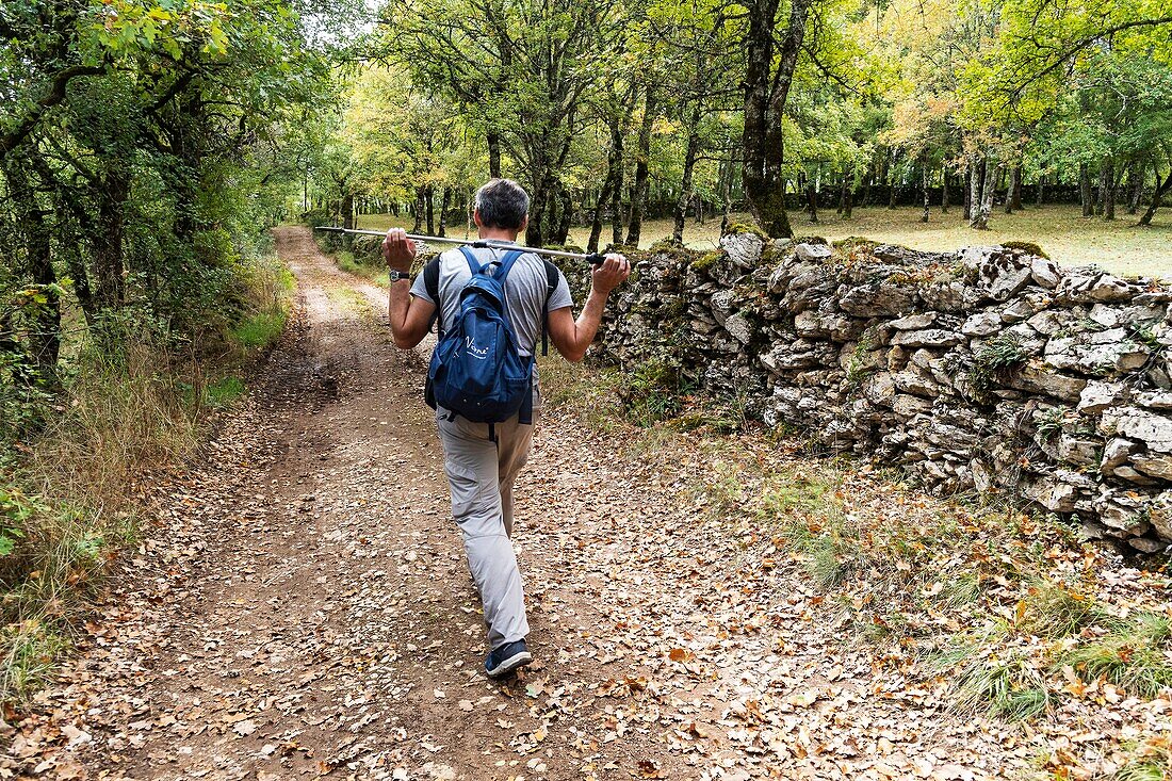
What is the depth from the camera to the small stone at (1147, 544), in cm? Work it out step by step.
Edges: (1127, 541), (1165, 550)
Physical span parallel to the image plane ≈ 26.4 cm
Apparent span = √((1165 - 1127)² + (550 - 541)²) = 39 px
Focal length ≈ 620 px
Distance = focal length × physical span / apparent span = 620 × 26.4 / 39 = 419.7 cm
